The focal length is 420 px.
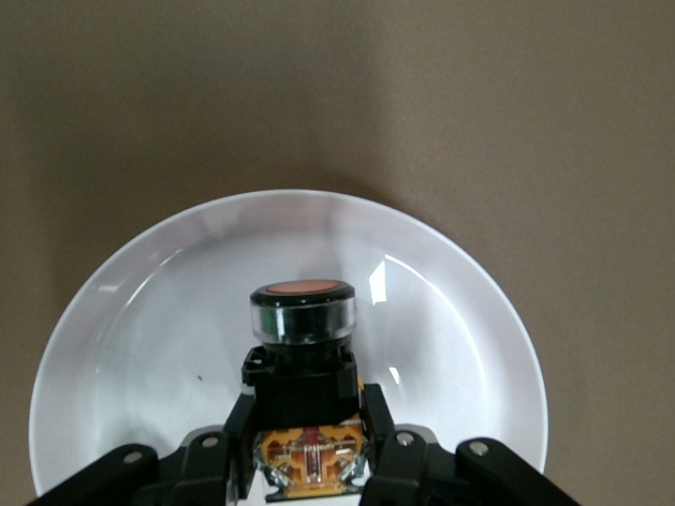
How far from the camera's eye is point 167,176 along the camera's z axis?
0.488 ft

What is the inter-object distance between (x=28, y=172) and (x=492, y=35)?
17.2 centimetres

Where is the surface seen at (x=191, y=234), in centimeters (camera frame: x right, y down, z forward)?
(-5.0, -0.6, 14.2)

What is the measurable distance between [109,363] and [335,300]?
89mm

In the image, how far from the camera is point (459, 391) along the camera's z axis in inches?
6.16

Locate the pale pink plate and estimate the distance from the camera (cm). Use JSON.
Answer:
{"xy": [123, 348], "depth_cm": 15.1}

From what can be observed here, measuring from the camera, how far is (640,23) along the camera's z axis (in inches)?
5.82

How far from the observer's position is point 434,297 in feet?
0.495

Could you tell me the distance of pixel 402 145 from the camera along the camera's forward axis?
150 millimetres

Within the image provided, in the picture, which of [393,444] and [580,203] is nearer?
[393,444]

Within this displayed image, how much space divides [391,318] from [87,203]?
0.117 meters

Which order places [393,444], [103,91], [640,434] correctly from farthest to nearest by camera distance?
[640,434]
[103,91]
[393,444]

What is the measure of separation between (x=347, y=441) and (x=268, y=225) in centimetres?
7.5

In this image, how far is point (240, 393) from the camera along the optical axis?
5.83 inches

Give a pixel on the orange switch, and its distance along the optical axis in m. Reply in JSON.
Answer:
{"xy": [303, 360], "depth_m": 0.128}

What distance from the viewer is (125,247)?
137mm

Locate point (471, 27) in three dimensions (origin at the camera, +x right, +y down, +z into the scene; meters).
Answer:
(0.048, -0.080, 0.146)

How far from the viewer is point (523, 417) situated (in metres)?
0.151

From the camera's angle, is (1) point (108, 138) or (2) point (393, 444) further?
(1) point (108, 138)
